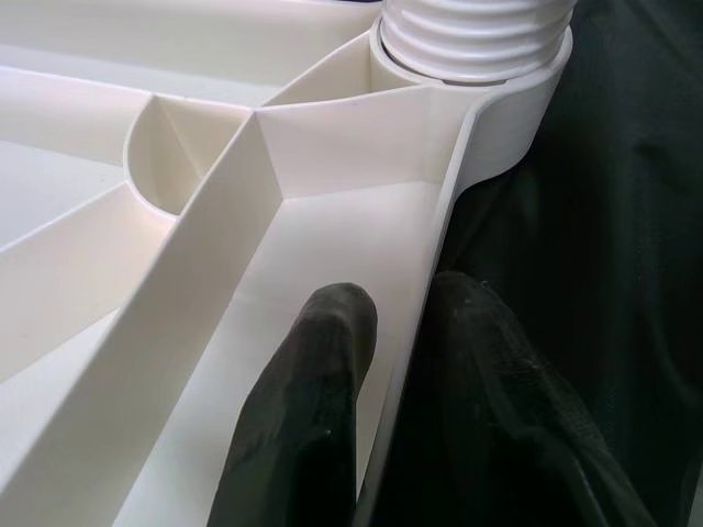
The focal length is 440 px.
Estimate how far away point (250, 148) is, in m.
0.130
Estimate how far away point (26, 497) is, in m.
0.079
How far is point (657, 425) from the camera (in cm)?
10.1
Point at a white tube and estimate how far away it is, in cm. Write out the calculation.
Pixel: (455, 41)
Edge pixels: (382, 41), (560, 41)
Span in the image = 560 - 382 = 178 px
Physical span ≈ 4.8 cm
Depth = focal length * physical span / span in the image = 440 * 4.8 / 178 = 11.9 cm
